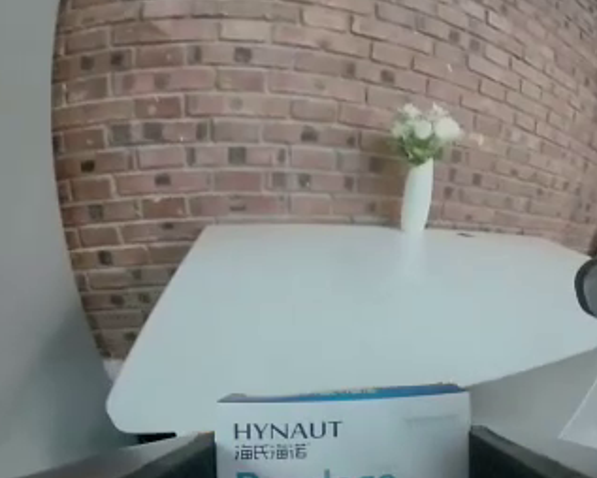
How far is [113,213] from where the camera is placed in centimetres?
68.2

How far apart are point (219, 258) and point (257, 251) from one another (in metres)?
0.073

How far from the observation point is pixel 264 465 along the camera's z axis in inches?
2.52

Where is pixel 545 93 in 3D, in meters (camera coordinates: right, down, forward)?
(0.860, -0.589, 0.783)

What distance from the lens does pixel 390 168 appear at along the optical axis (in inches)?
30.52

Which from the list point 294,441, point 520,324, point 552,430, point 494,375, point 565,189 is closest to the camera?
point 294,441

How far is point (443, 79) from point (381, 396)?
91.9cm

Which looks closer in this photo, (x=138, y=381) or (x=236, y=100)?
(x=138, y=381)

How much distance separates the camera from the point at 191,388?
0.201 metres

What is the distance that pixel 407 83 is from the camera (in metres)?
0.719

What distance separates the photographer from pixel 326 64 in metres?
0.677

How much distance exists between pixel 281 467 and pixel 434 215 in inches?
35.31

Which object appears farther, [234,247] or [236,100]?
[236,100]

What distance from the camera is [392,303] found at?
34.1 centimetres

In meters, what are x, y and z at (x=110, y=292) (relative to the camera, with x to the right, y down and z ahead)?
(-0.524, 0.128, 0.727)

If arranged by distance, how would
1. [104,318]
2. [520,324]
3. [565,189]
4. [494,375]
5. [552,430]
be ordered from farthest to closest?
[565,189] > [104,318] > [552,430] > [520,324] > [494,375]

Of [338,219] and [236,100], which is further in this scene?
[338,219]

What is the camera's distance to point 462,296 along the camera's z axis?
0.369 m

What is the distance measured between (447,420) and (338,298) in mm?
287

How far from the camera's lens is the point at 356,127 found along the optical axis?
0.732m

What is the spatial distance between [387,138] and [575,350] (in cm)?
67.0

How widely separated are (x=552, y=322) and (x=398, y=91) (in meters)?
0.678

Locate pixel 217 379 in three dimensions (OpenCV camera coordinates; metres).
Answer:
(-0.069, 0.111, 0.213)
